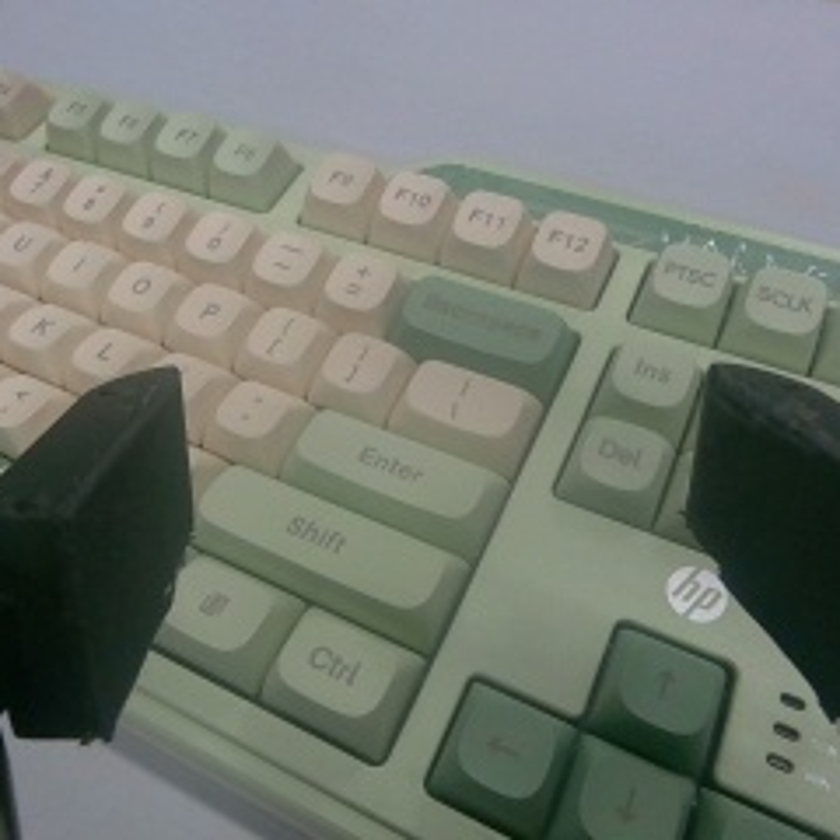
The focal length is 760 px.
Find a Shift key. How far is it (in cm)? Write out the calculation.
Pixel: (320, 551)
Edges: (308, 596), (346, 513)
Apparent span = √((346 − 308)² + (596 − 513)²) = 91 px
Real span ≈ 1.6 cm
Distance = focal length × real span ÷ apparent span = 760 × 1.6 ÷ 91 = 13.4 cm
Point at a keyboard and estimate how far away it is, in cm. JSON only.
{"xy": [463, 656], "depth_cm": 12.7}
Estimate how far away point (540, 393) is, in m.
0.15
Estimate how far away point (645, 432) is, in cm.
14.0
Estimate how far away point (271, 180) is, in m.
0.19
